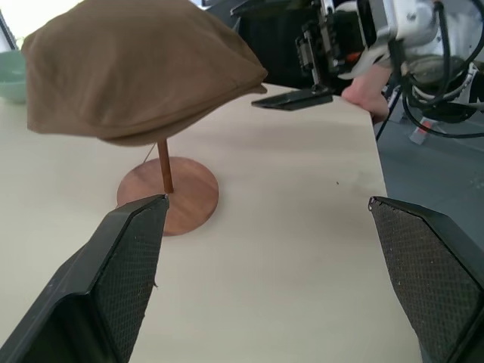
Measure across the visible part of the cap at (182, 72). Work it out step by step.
True size ≈ 19.8 cm
Opposite edges: (26, 72), (267, 72)
Size in the image = 267 − 26 = 241 px
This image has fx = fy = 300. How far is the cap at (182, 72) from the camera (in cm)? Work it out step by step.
Distance = focal length × true size ÷ size in the image = 300 × 19.8 ÷ 241 = 24.6 cm
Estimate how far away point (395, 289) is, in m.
0.089
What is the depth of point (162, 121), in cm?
23.9
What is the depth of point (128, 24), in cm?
23.2
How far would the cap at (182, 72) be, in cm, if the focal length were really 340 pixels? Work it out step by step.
Distance = focal length × true size ÷ size in the image = 340 × 19.8 ÷ 241 = 27.9 cm
